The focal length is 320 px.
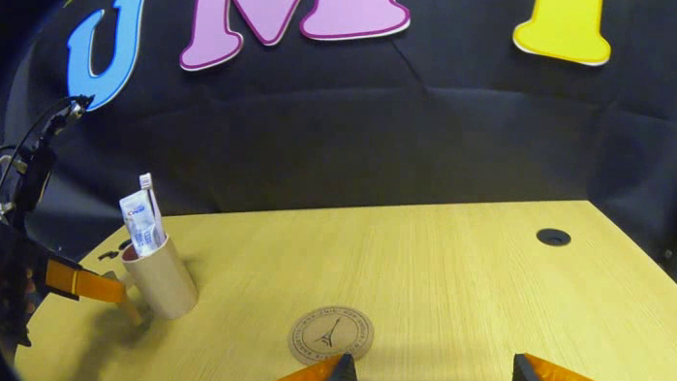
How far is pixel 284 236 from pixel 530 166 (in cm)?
45.6

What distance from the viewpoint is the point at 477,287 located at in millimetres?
323

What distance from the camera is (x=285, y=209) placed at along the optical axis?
24.98 inches

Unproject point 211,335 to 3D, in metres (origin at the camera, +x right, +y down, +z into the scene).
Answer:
(-0.169, 0.186, 0.321)

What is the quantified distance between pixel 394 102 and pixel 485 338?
385mm

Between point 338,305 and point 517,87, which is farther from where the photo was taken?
point 517,87

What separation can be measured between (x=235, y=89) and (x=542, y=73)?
1.584ft

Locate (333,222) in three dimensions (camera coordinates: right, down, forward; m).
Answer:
(-0.010, 0.065, 0.565)

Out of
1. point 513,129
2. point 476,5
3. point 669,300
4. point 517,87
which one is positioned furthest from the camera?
point 513,129

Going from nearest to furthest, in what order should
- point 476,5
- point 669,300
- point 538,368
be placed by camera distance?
1. point 538,368
2. point 669,300
3. point 476,5

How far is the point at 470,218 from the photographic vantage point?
1.621 ft

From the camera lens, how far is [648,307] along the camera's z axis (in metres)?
0.192

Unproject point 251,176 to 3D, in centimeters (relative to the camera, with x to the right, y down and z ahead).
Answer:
(-17.1, -3.2, 58.9)

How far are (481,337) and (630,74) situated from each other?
519mm

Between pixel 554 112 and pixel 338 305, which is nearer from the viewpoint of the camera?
pixel 338 305

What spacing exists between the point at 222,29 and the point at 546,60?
0.504 metres

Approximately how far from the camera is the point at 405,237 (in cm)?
47.4

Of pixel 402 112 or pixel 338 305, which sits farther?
pixel 402 112

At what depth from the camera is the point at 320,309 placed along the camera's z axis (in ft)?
1.128

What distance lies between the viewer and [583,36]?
1.020ft

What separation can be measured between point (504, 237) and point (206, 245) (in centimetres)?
52.7

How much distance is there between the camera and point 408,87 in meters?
0.437

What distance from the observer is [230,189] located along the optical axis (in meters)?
0.620
